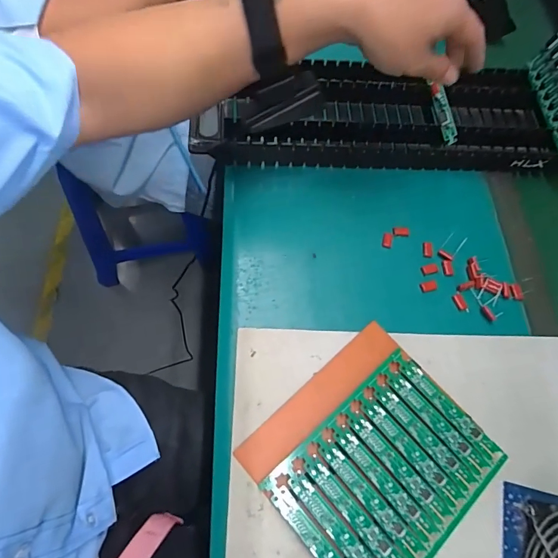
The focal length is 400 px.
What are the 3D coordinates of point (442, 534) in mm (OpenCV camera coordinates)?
(123, 192, 299)

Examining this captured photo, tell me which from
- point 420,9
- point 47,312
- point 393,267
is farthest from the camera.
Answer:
point 47,312

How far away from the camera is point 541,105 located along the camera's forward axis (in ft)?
1.58

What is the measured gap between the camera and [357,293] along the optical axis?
391 mm

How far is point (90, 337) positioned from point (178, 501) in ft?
2.22

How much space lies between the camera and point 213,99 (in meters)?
0.33

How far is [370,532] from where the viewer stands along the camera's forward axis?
295 millimetres

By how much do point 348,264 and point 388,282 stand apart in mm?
44

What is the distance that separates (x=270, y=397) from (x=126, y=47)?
28.9 centimetres

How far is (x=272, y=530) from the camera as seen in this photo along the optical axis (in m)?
0.30

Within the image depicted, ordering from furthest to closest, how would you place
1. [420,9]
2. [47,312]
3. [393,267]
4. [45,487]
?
1. [47,312]
2. [393,267]
3. [45,487]
4. [420,9]

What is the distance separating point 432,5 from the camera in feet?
0.97

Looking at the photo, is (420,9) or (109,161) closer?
(420,9)

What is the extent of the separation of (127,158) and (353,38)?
0.48 metres

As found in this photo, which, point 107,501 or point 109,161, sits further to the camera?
point 109,161

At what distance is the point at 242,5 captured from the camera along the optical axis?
0.941 feet

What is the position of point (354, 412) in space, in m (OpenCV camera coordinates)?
(0.063, 0.112, 0.334)

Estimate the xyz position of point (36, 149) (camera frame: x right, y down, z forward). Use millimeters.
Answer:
(-166, -89, 271)

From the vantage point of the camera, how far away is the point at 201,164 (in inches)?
27.11

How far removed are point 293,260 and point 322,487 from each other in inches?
8.01

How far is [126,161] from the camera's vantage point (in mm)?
664

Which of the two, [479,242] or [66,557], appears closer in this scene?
[66,557]

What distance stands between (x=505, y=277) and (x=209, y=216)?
0.53 metres
